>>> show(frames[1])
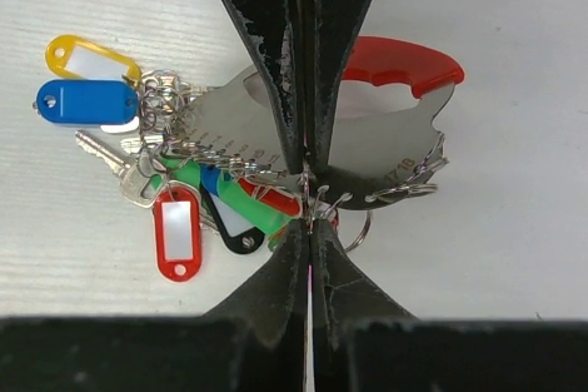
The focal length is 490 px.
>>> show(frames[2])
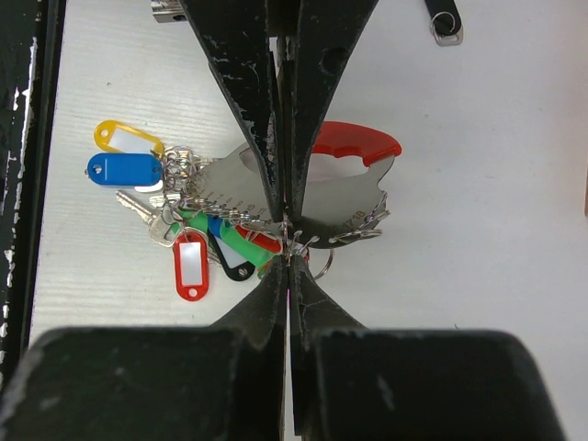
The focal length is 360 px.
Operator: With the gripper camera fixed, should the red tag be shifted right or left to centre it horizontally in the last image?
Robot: Right
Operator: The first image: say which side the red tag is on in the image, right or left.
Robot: Left
